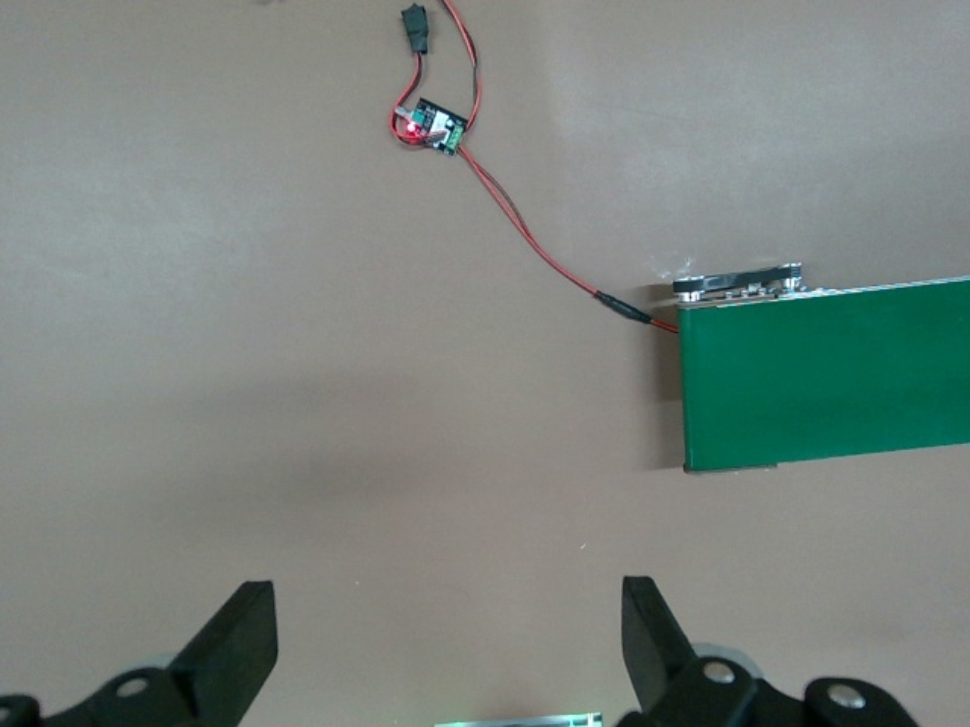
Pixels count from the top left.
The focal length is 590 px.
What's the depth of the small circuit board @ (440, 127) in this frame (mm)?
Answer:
Somewhere near 537 mm.
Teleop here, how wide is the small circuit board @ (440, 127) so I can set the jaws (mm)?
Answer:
Around 35 mm, I'd say.
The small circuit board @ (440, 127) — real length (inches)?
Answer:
2.0 in or so.
